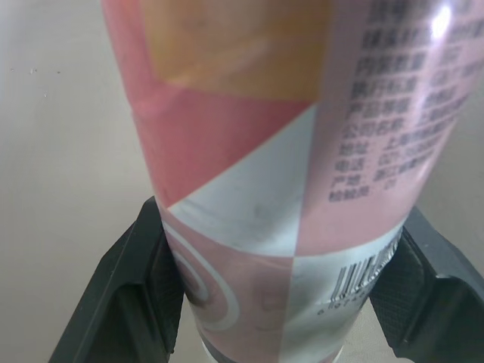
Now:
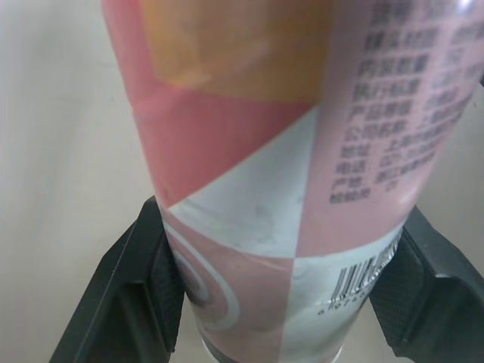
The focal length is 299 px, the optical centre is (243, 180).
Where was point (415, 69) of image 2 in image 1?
moved
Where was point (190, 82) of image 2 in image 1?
moved
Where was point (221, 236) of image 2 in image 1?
moved
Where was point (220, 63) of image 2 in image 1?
moved
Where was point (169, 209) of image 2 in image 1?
on the gripper
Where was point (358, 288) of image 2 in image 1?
on the gripper
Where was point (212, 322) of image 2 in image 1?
on the gripper
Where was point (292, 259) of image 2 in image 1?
moved
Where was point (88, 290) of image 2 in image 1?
on the gripper
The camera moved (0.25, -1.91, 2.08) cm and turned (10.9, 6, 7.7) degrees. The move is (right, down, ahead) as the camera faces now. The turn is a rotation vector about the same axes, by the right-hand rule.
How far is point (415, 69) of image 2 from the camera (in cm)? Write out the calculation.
In image 1: it moved, so can't triangulate
Depth ≈ 4.1 cm
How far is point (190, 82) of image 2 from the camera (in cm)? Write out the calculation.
In image 1: it moved, so can't triangulate
Depth ≈ 4.3 cm
